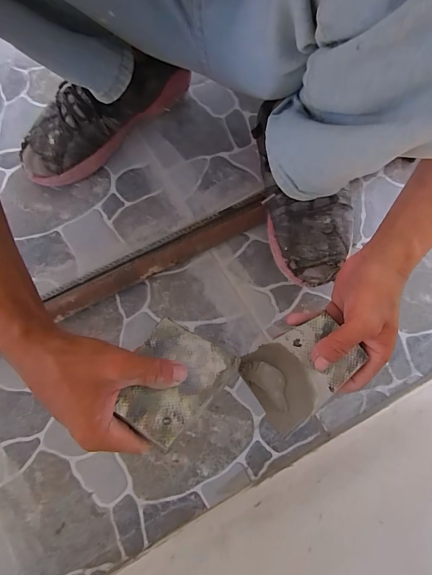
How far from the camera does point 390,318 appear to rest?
11.45 inches

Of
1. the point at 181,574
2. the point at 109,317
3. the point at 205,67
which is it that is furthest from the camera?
the point at 109,317

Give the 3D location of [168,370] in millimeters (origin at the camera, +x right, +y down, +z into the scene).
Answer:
(-40, 70, 276)

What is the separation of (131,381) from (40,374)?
0.211ft

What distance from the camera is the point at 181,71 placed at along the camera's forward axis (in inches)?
19.15

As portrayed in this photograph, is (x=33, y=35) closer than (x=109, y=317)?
Yes

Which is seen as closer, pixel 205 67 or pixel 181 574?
pixel 181 574

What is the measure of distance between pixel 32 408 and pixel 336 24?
0.495 m

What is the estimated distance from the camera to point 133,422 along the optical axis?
25.5 cm

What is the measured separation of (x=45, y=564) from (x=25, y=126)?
61.0 cm

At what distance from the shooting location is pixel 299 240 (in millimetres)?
408

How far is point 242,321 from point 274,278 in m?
0.076

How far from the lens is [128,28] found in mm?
352

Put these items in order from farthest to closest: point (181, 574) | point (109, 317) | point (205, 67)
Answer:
point (109, 317)
point (205, 67)
point (181, 574)

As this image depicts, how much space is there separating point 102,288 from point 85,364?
0.220m

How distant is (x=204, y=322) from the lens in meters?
0.459

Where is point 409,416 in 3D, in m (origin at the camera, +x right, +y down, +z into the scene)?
(0.205, 0.137, 0.344)

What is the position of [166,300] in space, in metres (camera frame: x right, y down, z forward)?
(-0.070, 0.019, 0.469)

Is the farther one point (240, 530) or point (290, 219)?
point (290, 219)

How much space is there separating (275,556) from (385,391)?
260mm

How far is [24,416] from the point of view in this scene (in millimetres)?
436

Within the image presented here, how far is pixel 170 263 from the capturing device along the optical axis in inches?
17.95

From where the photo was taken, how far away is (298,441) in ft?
1.371
